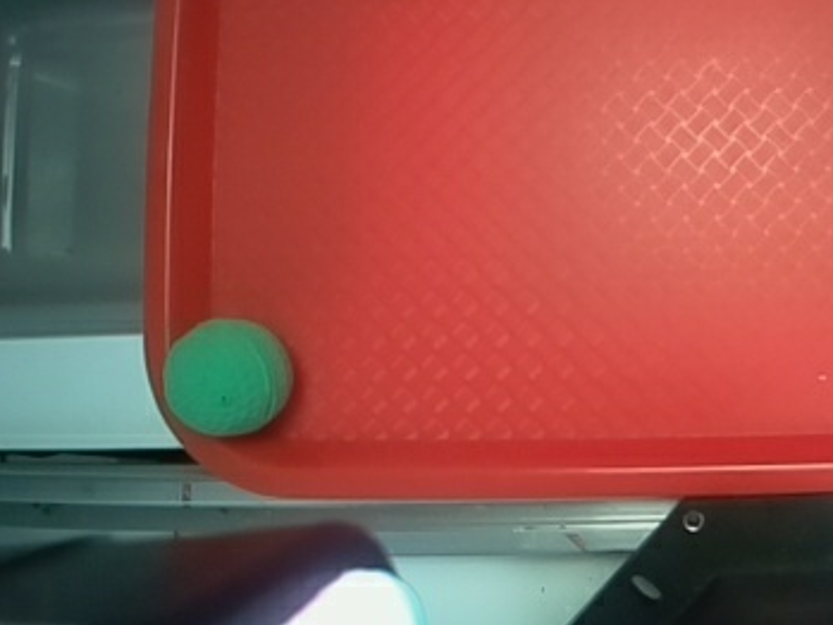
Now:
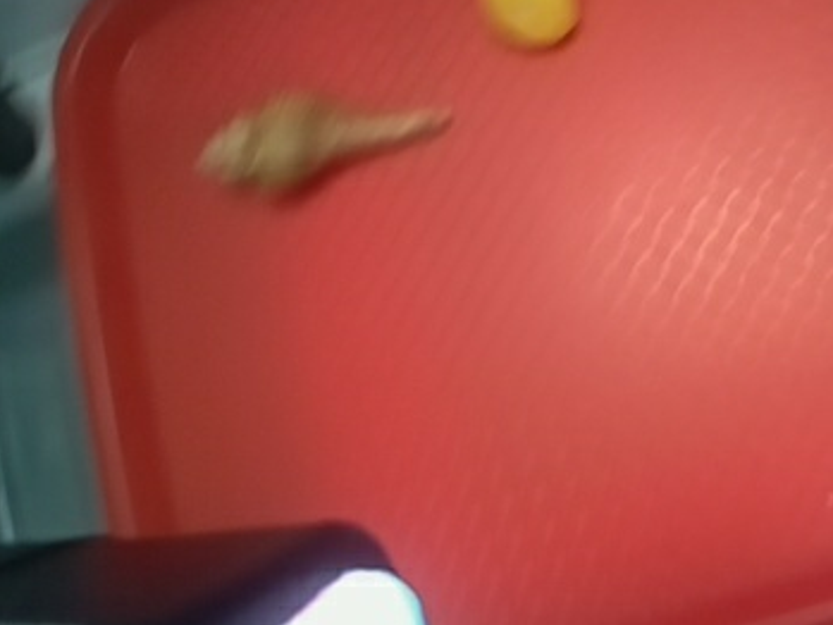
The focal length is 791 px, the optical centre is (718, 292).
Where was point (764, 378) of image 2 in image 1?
[792, 259]
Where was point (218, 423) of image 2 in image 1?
[274, 168]
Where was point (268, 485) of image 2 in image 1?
[310, 237]
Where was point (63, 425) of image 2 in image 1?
[111, 135]
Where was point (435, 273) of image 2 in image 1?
[518, 85]
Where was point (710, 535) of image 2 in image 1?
[708, 383]
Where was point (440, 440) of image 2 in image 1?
[485, 236]
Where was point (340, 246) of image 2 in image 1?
[433, 36]
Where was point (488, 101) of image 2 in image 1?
out of view
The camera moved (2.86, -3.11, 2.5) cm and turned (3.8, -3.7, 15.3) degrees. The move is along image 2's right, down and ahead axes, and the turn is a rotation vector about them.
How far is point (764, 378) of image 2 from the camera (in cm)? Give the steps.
Match in image 1: (792, 259)
Lens distortion: small
Without the rotation = (792, 259) rotated by (-3.8, 3.7, -15.3) degrees = (839, 286)
Parallax in y = 286 - 378 = -92 px
Pixels from centre = 286 - 292 = -6 px
Depth = (focal length × move down - pixels from centre × move ahead) / parallax = (791 × (-3.11) - (-6) × 2.5) / (-92) = (-2460.01 - (-15)) / (-92) = -2445.01 / (-92) = 26.6 cm
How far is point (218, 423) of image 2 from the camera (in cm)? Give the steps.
Match in image 1: (274, 168)
Lens distortion: too large to triangulate
Depth ≈ 27.5 cm
